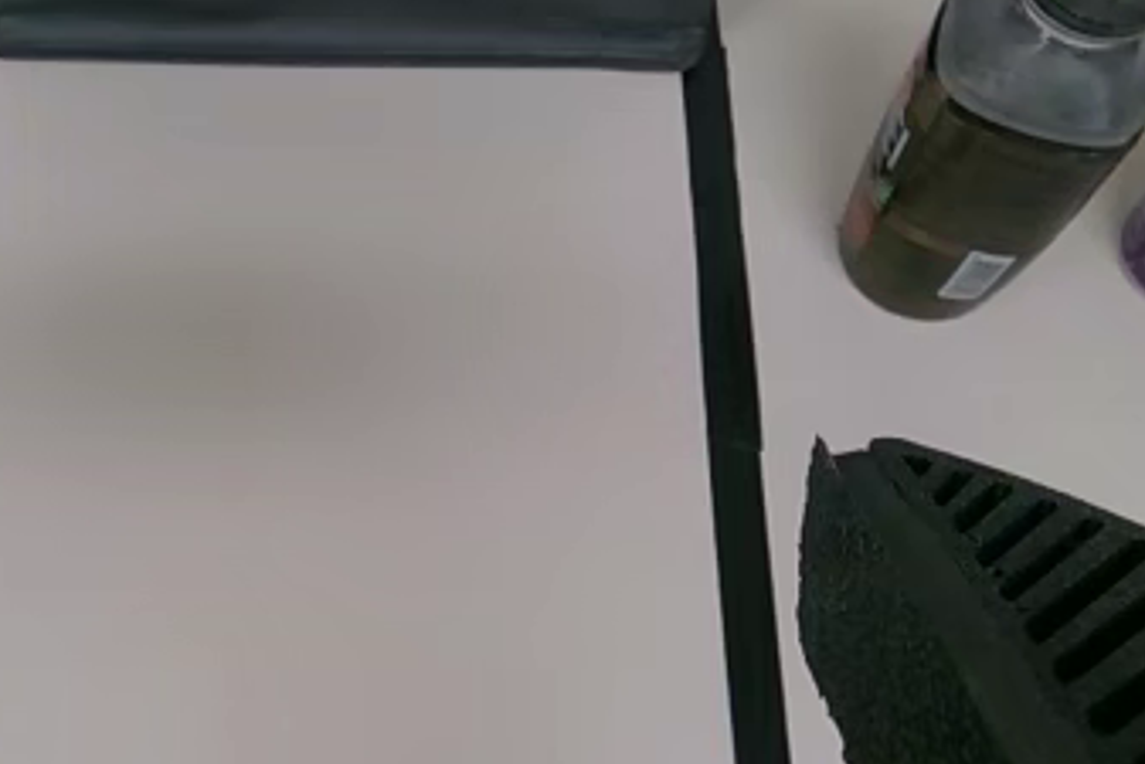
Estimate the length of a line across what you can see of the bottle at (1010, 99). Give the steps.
Physical size ≈ 6.5 cm
Endpoints: (921, 54), (1122, 155)
Size in pixels = sqrt((1122 - 921)^2 + (155 - 54)^2) = 225 px
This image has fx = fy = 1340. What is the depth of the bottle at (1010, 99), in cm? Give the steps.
Distance from the camera = focal length * physical size / size in pixels = 1340 * 6.5 / 225 = 38.7 cm
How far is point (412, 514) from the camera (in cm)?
46.1
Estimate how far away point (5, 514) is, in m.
0.460
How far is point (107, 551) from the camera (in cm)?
45.4
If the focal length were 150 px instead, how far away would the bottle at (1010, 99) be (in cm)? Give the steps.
Distance from the camera = focal length * physical size / size in pixels = 150 * 6.5 / 225 = 4.3 cm
